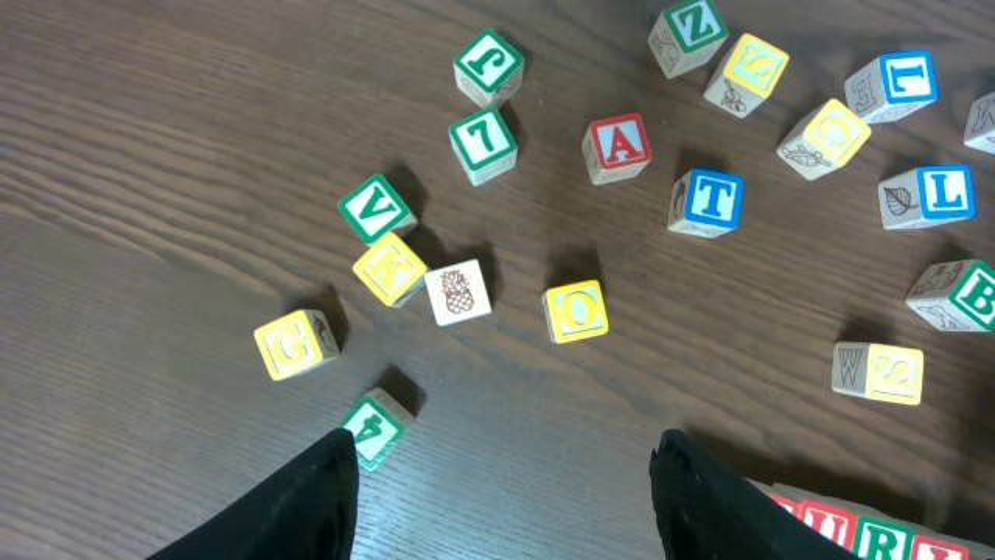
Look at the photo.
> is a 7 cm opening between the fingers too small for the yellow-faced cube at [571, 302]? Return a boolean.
False
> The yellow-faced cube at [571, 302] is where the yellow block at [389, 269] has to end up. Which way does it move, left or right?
right
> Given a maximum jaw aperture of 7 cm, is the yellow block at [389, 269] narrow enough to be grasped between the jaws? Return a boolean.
True
